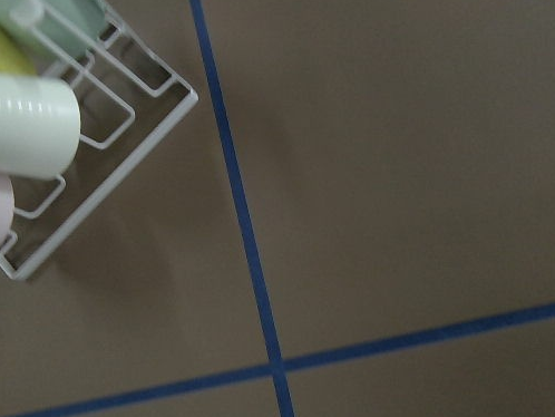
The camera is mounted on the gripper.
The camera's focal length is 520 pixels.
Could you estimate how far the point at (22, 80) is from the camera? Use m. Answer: 0.312
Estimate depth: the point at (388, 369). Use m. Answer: 0.363
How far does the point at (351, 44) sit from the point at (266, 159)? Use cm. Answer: 12.0
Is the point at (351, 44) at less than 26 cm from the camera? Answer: no
